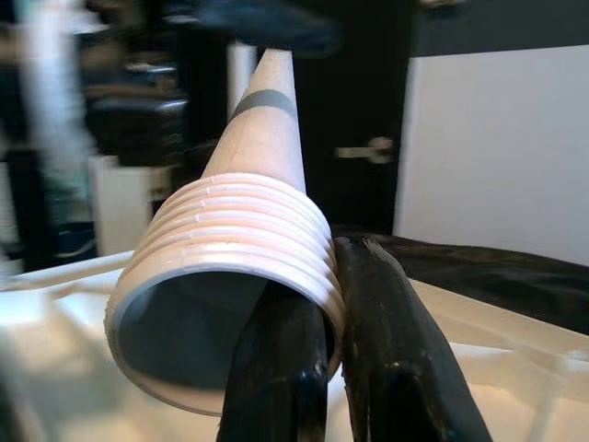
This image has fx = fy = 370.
Depth estimate for the point at x=7, y=28, please. Measure in metres. Answer in JSON. Answer: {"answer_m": 0.133}
distance camera the point at x=66, y=332
Measure in metres. Answer in JSON. Answer: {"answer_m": 0.313}
Compute the depth of the point at x=31, y=326 in camera coordinates. Measure in metres. Answer in JSON. Answer: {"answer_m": 0.321}
Which one is closer to the lens, the point at x=545, y=328 or the point at x=223, y=257, in this image? Answer in JSON. Answer: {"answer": "point at x=223, y=257"}
